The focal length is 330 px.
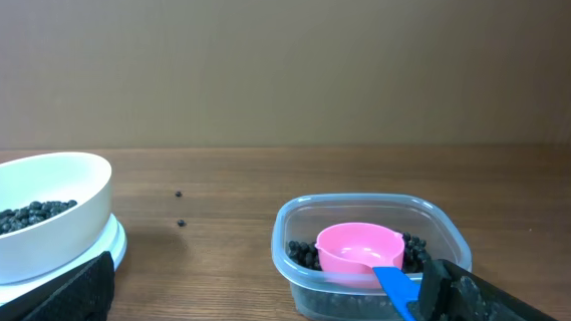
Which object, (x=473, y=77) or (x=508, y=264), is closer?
(x=508, y=264)

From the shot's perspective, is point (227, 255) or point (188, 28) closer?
point (227, 255)

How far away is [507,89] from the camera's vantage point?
0.583 m

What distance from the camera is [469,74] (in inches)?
22.55

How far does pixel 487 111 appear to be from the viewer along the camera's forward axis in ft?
1.974

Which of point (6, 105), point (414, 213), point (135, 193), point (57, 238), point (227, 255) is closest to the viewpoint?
point (57, 238)

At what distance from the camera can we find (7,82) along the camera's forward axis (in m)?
0.594

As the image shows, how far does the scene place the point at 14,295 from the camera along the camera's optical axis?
0.900ft

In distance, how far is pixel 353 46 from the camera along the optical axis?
21.87 inches

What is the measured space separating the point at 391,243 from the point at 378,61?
0.373 meters

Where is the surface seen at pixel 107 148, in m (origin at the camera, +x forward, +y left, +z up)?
(0.650, 0.365, 0.024)

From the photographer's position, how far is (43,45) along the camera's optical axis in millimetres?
563

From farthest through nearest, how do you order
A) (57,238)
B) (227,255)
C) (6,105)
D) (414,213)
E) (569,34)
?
1. (6,105)
2. (569,34)
3. (227,255)
4. (414,213)
5. (57,238)

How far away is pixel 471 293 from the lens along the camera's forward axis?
0.079 meters

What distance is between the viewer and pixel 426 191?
0.481 m

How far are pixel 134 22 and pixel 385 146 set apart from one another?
50.2 cm

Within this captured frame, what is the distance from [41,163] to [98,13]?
306mm

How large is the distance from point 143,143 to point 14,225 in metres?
0.338

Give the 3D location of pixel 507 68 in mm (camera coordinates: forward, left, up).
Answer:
(567, -381, 158)

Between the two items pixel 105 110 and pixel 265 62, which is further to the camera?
pixel 105 110

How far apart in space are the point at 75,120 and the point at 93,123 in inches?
1.43

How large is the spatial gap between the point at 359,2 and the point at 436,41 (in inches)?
5.75

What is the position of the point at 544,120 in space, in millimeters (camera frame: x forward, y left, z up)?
(607, -472, 73)
